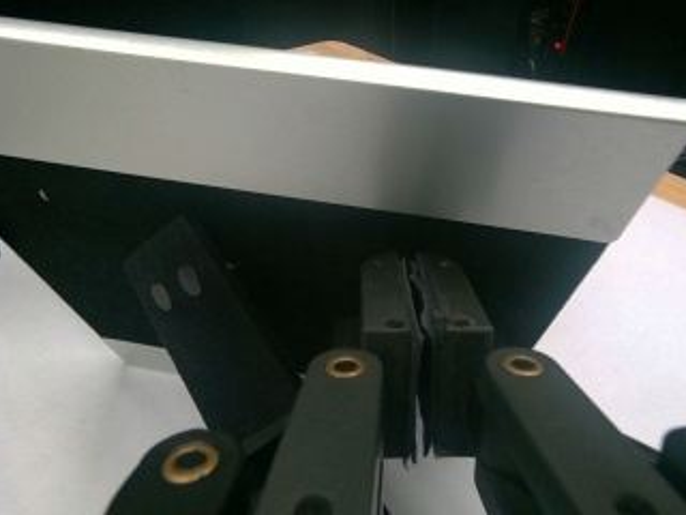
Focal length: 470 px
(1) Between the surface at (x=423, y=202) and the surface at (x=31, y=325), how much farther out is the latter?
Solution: Approximately 121 mm.
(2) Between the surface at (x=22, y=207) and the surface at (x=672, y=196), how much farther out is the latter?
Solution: Approximately 231 mm.
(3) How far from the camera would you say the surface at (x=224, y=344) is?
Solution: Maybe 129 mm.
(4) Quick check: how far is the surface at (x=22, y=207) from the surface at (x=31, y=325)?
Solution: That's roughly 127 mm.
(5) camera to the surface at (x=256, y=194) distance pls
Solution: About 114 mm.
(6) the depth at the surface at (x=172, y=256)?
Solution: 128 mm, roughly.
